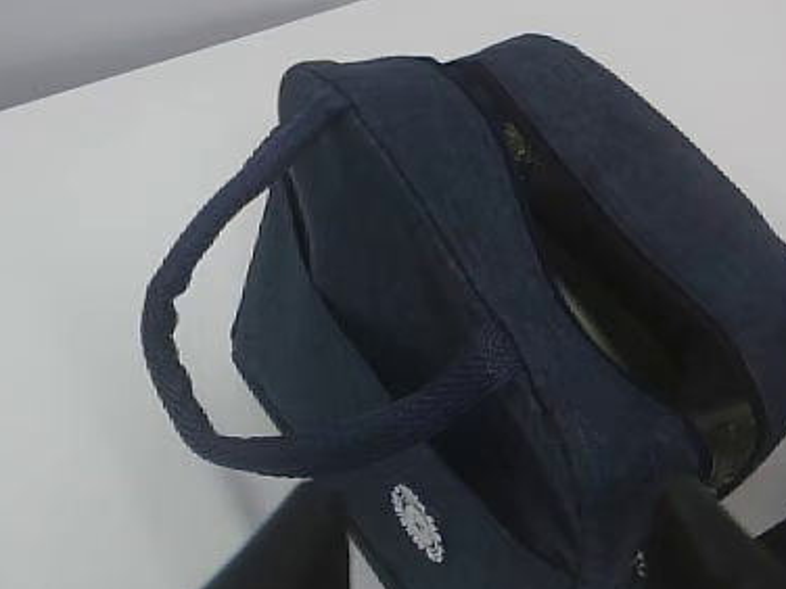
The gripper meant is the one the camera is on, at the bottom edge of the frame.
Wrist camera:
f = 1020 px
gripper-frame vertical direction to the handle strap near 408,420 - Down.
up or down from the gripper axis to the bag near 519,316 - Down.
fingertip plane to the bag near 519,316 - 7.0 inches.
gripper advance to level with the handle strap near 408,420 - 6.6 inches.
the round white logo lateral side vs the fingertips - Left.
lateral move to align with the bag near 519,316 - Right by 0.3 inches.
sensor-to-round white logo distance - 14.2 inches.
